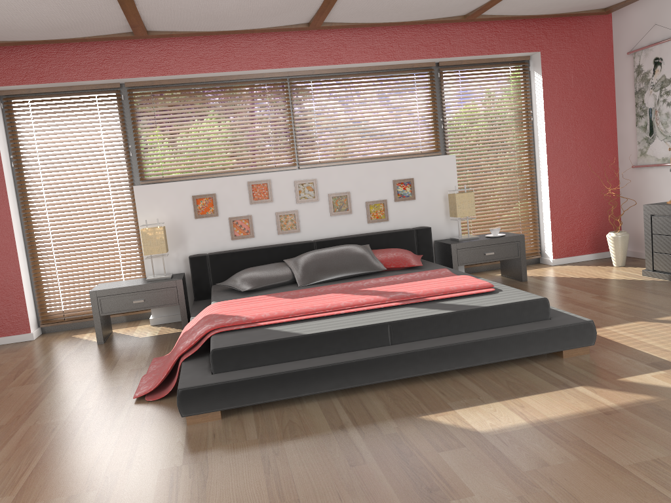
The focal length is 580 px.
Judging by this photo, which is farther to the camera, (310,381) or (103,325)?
(103,325)

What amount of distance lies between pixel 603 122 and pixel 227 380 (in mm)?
4840

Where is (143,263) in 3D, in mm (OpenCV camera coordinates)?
(-1724, 109, 5209)

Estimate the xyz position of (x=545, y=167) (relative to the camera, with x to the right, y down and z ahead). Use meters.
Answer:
(2.09, -0.83, 5.79)

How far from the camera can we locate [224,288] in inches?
183

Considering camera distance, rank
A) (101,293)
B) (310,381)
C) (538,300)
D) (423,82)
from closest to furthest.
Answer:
1. (310,381)
2. (538,300)
3. (101,293)
4. (423,82)

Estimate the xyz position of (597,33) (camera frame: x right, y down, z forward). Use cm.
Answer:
(259, -215, 573)

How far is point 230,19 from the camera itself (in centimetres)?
427

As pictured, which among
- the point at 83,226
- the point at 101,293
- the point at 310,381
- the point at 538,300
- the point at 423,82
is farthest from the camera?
the point at 423,82

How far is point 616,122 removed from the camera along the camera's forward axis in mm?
5860

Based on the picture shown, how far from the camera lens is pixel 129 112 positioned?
5107 millimetres

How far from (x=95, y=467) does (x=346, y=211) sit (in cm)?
332

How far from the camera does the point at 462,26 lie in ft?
17.8

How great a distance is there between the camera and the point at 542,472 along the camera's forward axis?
6.55ft

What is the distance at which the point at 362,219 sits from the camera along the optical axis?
17.4 feet

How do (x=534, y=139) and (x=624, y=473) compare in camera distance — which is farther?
(x=534, y=139)

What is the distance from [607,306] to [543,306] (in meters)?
1.17

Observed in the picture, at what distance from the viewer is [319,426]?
2.56 m

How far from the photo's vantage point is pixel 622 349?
10.4ft

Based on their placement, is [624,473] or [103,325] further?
[103,325]

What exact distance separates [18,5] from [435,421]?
344 centimetres

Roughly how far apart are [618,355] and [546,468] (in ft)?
4.29

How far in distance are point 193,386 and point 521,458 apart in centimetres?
147
